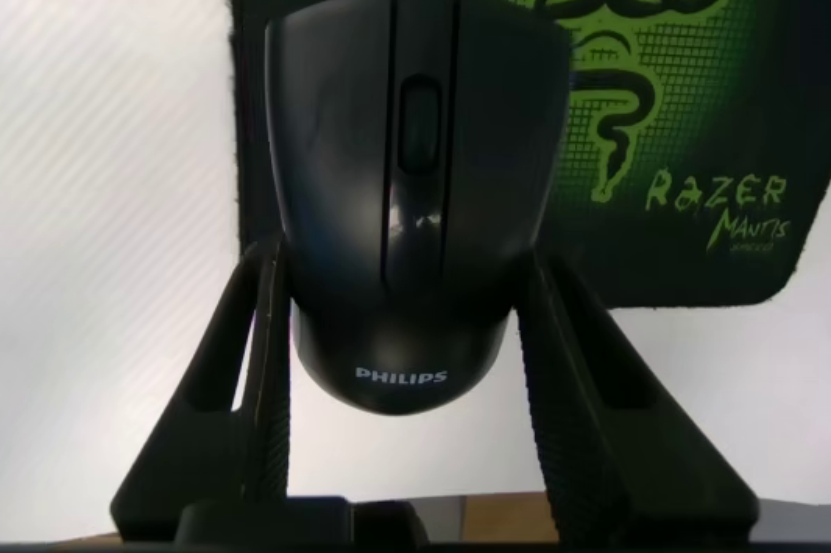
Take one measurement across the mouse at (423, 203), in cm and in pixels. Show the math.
Actual size ~ 5.7 cm
Opposite edges: (278, 203), (544, 203)
Size in the image = 544 - 278 = 266 px
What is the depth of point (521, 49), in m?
0.094
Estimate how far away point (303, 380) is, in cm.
24.4
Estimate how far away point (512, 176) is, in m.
0.101
